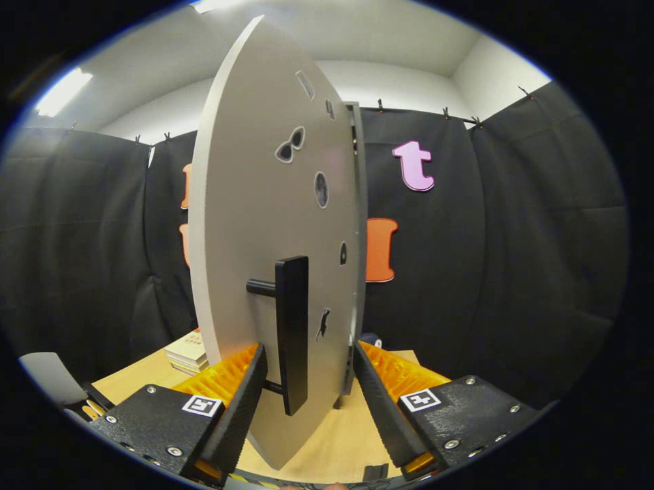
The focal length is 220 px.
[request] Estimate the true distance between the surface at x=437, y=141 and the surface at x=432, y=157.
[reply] about 0.11 m
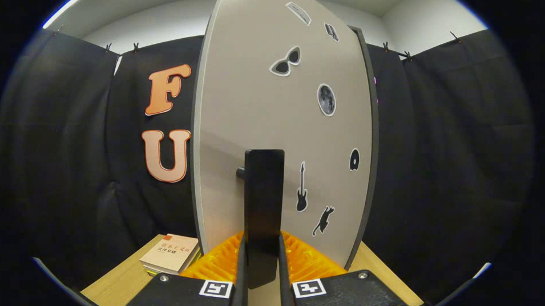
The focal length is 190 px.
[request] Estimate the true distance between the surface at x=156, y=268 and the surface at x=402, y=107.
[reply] about 1.37 m
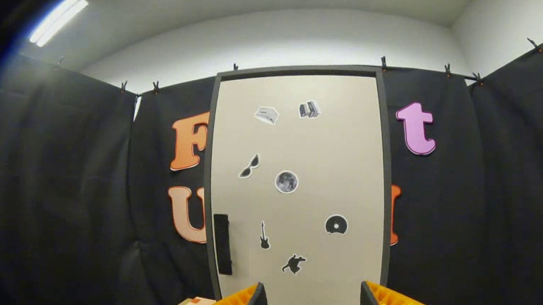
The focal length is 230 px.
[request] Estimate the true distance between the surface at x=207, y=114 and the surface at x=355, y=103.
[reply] about 0.86 m
